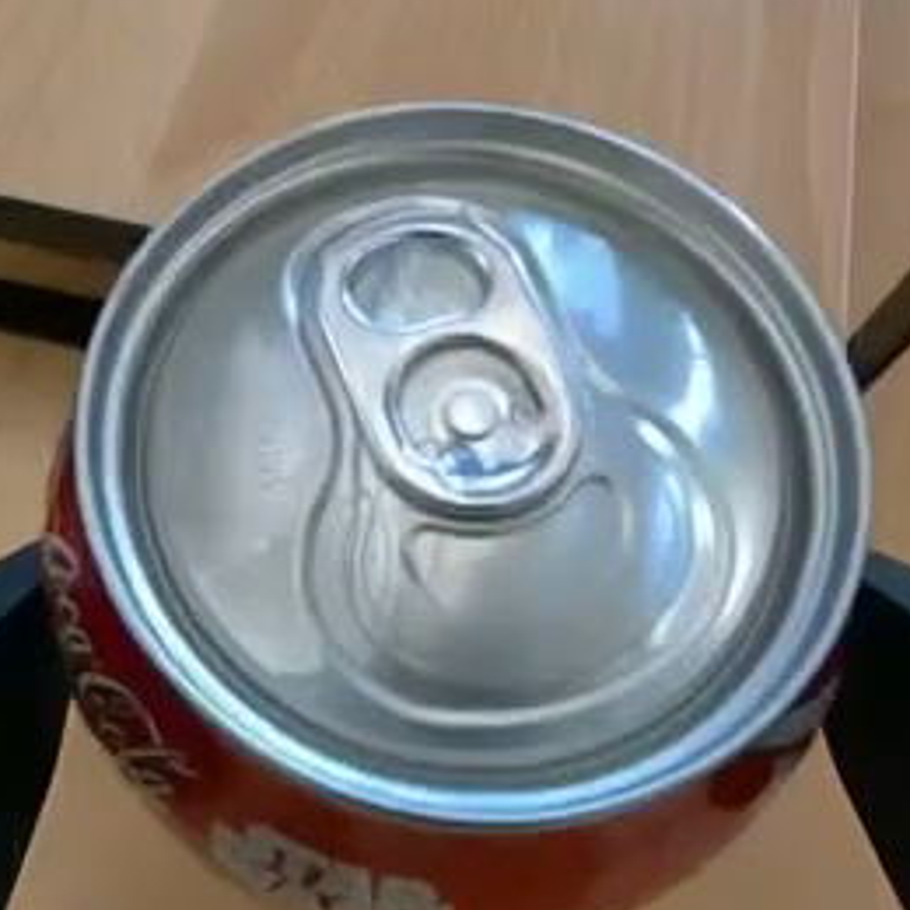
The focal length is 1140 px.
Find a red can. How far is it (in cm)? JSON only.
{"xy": [463, 526], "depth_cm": 7.6}
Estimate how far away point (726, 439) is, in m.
0.081
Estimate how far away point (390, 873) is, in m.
0.074
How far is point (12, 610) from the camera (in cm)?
8.8
